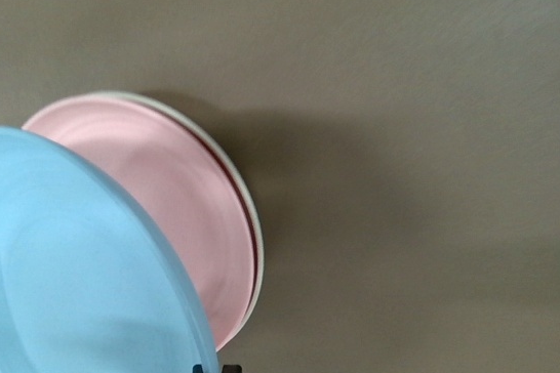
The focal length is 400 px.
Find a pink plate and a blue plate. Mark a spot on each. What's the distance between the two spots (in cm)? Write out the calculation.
Pink plate: pixel (191, 200), depth ≈ 25.3 cm
Blue plate: pixel (57, 292), depth ≈ 20.9 cm
Gap in the image plane ≈ 8.4 cm
Depth gap = 25.3 - 20.9 = 4.4 cm
Straight-line distance = √(gap in the image plane² + depth gap²) = √(8.4² + 4.4²) = 9.5 cm
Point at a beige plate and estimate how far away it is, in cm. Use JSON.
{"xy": [258, 252], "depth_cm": 25.4}
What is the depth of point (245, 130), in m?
0.246
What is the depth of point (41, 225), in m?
0.196
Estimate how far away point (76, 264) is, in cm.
19.6
